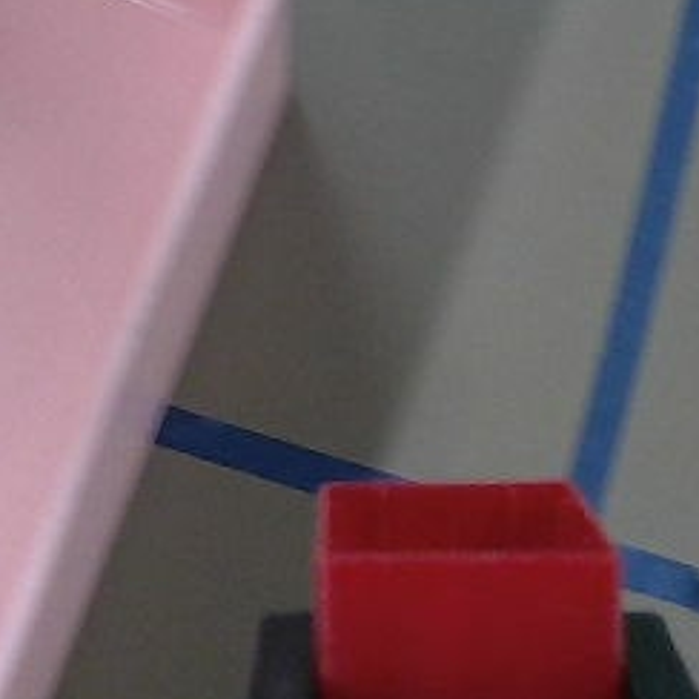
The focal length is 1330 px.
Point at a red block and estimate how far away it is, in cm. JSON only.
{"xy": [465, 600], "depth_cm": 13.5}
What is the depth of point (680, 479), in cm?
32.3
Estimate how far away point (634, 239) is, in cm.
33.2
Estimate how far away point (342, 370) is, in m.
0.329
